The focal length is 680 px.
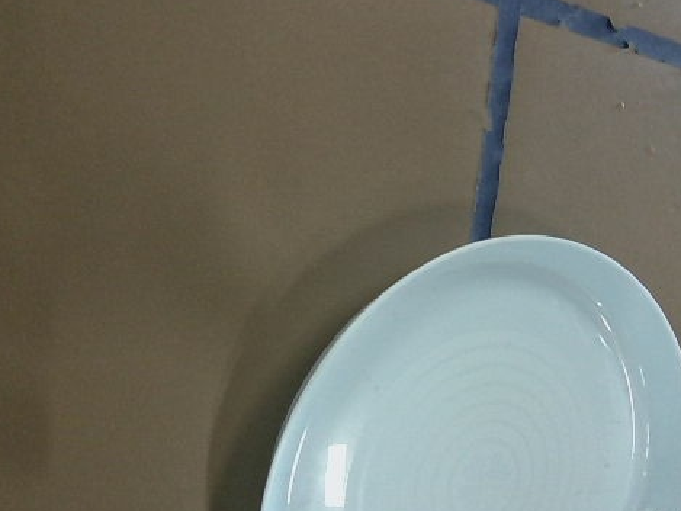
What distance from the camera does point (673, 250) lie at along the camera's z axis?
286 millimetres

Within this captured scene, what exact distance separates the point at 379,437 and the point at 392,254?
6.2 cm

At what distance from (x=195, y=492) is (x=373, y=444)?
59 millimetres

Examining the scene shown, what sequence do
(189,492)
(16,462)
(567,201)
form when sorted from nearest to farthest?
(16,462)
(189,492)
(567,201)

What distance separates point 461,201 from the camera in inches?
9.35

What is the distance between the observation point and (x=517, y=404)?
9.93 inches

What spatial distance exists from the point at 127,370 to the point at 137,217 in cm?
4.4

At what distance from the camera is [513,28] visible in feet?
0.790

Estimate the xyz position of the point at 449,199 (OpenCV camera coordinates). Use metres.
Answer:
(0.038, -0.020, 0.235)

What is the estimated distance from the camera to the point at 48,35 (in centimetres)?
18.1

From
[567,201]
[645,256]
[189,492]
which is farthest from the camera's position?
[645,256]

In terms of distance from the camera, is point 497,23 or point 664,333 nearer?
point 497,23

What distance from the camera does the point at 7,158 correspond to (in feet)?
0.587

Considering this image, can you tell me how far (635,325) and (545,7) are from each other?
128 millimetres

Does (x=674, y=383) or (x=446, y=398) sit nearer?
(x=446, y=398)

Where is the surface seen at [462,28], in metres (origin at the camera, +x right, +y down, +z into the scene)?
(0.042, -0.078, 0.232)

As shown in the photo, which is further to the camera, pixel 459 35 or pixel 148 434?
pixel 459 35

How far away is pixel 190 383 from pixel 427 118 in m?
0.116

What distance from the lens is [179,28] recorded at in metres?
0.194

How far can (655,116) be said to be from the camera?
27.4cm

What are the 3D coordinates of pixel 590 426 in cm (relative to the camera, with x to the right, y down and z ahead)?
(10.2, 7.0, 26.9)

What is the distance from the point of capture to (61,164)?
0.605ft
